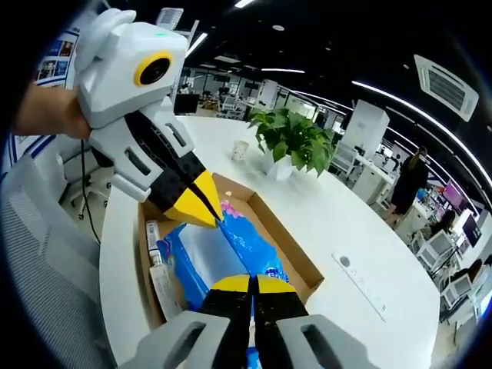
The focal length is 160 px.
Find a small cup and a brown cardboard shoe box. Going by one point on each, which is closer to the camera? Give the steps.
Small cup: at (240, 147), depth ≈ 72.0 cm
Brown cardboard shoe box: at (304, 277), depth ≈ 31.4 cm
Depths: 31.4 < 72.0
Closer to the camera: brown cardboard shoe box
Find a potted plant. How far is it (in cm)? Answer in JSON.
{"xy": [296, 142], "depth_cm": 55.5}
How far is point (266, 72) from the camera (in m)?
5.024
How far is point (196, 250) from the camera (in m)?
0.126
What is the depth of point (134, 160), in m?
0.092
